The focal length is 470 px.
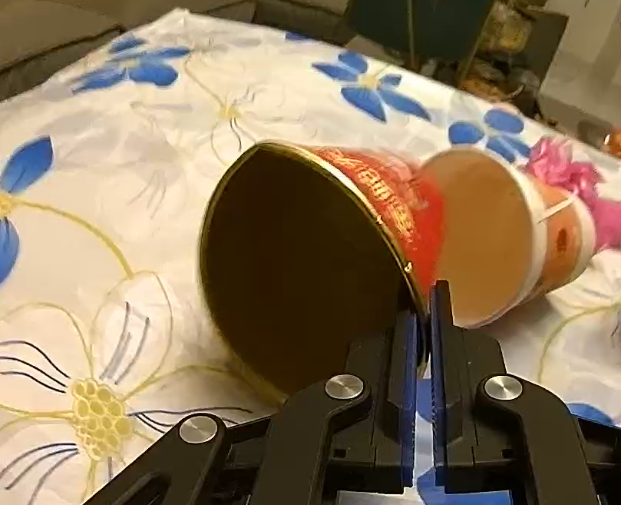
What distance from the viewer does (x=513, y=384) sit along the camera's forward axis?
7.6 cm

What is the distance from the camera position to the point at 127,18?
2.829 feet

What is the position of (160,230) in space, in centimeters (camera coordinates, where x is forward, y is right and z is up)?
(18.0, -6.0, 0.7)

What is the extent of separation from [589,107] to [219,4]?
2.470 metres

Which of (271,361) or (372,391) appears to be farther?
(271,361)

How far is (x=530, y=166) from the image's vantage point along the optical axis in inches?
9.55

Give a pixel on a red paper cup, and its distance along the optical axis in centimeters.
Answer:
(308, 262), 15.7 centimeters

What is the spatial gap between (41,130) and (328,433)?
221mm

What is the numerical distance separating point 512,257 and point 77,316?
0.153 metres

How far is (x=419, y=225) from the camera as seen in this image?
11.8 centimetres

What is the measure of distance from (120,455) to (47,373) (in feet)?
0.111

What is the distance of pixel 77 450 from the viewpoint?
11.6 cm

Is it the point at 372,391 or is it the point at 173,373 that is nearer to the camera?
the point at 372,391

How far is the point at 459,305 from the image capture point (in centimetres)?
17.5

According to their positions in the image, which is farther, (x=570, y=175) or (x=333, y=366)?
(x=570, y=175)

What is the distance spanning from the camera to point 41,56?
624 mm

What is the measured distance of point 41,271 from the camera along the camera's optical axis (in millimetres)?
152

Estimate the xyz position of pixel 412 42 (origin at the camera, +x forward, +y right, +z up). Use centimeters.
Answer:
(46.3, 10.5, 22.7)

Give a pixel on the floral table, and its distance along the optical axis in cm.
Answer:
[47, 308], 14.3 cm
